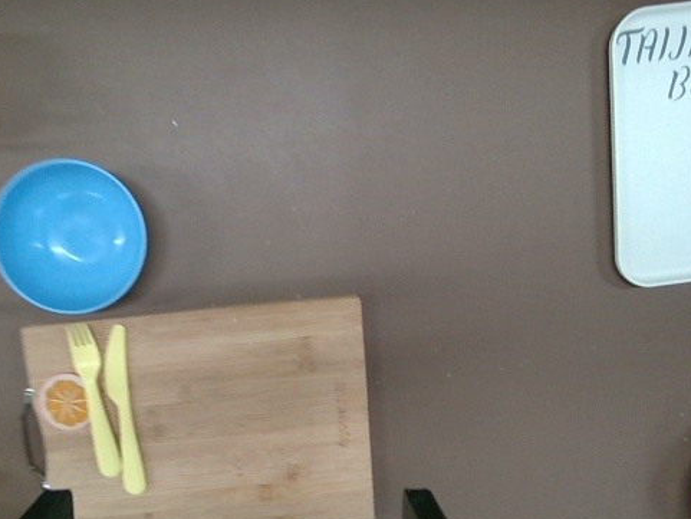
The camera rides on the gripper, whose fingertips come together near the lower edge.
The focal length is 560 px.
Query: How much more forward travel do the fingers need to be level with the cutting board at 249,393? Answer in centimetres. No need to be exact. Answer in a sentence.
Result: Along where the gripper points, the separation between its tips and the cutting board at 249,393 is 38 centimetres.
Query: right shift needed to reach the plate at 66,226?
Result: no
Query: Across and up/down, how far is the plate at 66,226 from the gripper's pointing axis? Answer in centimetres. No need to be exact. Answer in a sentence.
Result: The alignment correction needed for the plate at 66,226 in the end effector's frame is 18 centimetres left and 9 centimetres up.
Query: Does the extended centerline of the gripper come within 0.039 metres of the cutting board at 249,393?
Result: no
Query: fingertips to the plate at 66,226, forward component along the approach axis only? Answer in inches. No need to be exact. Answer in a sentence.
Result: Ignoring sideways offset, the plate at 66,226 is ahead of the fingertips along the gripper's axis by 14 inches.
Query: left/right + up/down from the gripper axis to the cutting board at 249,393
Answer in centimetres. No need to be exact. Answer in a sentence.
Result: To center the cutting board at 249,393 on the tool axis, the gripper moves 2 centimetres left and 7 centimetres down.
